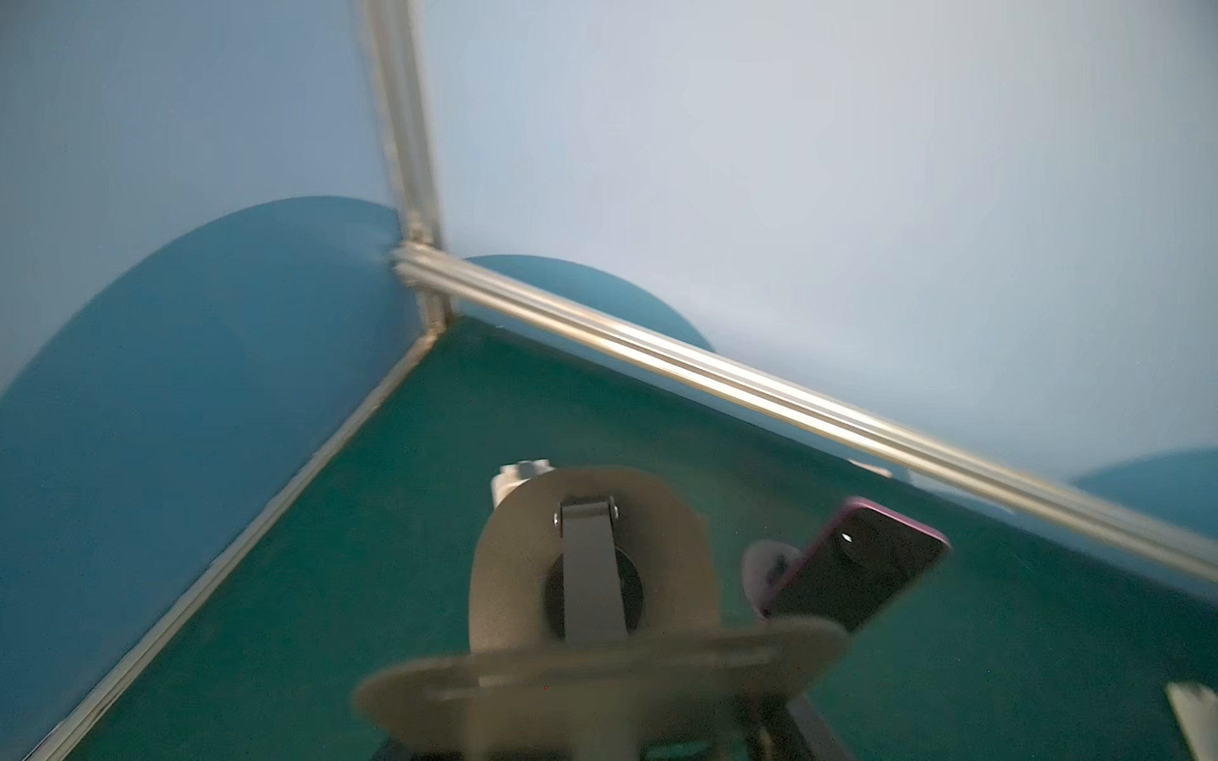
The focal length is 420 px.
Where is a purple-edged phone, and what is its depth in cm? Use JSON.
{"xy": [873, 550], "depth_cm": 29.7}
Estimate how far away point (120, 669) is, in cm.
30.6
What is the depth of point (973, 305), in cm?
37.5
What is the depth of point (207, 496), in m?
0.364
